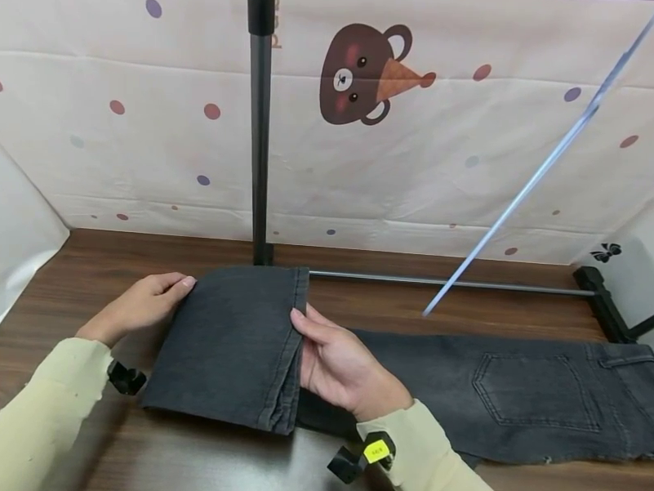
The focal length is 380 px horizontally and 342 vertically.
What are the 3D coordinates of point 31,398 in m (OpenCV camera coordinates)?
(-0.288, 0.166, 0.331)

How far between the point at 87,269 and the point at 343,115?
1.718 ft

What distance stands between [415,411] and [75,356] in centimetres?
35.2

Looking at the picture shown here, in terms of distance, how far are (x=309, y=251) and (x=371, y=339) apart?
22.5 centimetres

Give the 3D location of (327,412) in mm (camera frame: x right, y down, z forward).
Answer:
(1, 243, 490)

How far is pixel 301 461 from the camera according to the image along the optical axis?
1.494ft

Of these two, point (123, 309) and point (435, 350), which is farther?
point (435, 350)

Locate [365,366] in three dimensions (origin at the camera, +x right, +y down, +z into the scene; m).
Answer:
(0.038, 0.133, 0.376)

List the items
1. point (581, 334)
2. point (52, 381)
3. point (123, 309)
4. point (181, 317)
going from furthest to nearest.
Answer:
point (581, 334) → point (181, 317) → point (123, 309) → point (52, 381)

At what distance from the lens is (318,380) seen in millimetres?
398

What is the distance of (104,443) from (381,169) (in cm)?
54.3

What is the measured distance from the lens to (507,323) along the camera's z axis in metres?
0.638

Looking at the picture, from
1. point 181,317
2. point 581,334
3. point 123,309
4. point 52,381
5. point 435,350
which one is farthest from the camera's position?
point 581,334

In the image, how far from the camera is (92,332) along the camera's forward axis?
39.8 cm

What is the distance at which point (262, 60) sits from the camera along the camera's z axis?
11.36 inches

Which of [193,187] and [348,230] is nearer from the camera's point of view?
[193,187]

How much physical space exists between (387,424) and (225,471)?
0.228 metres

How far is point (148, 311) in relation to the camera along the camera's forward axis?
43.6 centimetres

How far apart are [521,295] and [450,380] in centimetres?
26.2

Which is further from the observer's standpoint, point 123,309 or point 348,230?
point 348,230

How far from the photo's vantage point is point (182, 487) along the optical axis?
1.368 feet

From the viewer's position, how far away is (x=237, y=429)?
474 mm

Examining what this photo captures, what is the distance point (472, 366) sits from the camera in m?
0.553
